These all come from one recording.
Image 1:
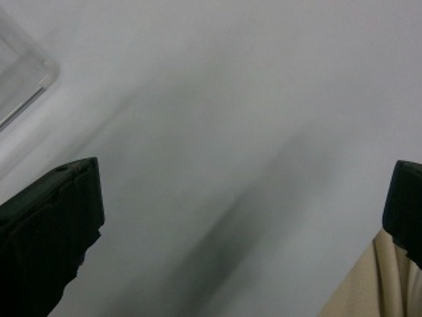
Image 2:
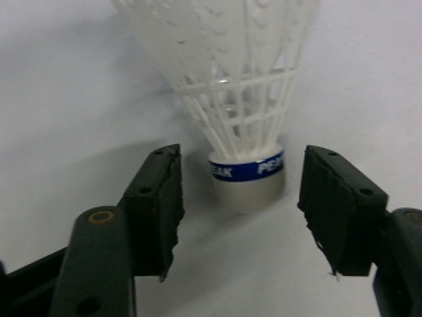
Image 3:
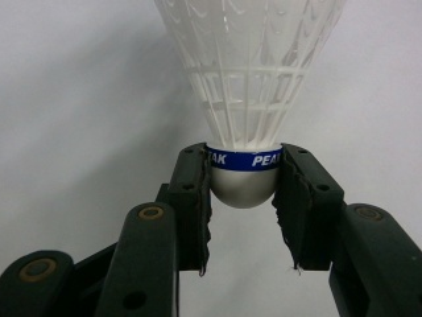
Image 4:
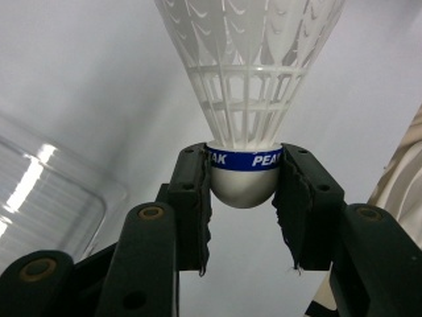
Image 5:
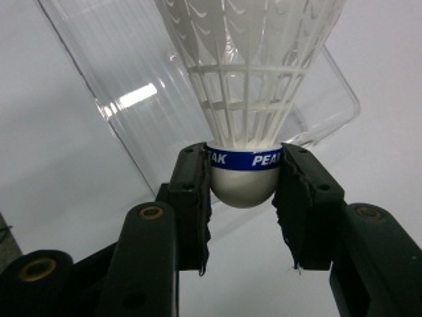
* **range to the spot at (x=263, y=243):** 25.5 cm.
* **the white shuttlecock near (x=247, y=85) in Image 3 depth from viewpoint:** 7.1 cm.
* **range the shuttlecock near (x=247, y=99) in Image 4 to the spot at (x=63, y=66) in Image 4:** 21.4 cm.
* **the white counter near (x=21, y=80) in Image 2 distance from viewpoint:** 10.6 cm.
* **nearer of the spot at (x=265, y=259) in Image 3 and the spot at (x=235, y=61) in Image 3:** The spot at (x=235, y=61) in Image 3.
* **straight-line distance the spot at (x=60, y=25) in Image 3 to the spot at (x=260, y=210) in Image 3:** 13.8 cm.
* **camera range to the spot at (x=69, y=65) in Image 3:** 14.2 cm.
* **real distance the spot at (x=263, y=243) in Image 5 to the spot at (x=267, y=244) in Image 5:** 0.4 cm.
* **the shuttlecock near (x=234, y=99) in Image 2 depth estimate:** 8.0 cm.
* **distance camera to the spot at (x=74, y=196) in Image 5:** 24.0 cm.
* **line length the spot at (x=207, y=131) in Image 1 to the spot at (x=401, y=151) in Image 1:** 11.8 cm.
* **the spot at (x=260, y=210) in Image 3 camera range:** 15.4 cm.
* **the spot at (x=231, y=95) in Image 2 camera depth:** 7.9 cm.
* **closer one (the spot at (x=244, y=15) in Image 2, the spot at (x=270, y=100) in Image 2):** The spot at (x=244, y=15) in Image 2.
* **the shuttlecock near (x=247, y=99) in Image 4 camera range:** 7.8 cm.
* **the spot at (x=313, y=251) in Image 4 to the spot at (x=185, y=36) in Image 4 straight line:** 6.8 cm.
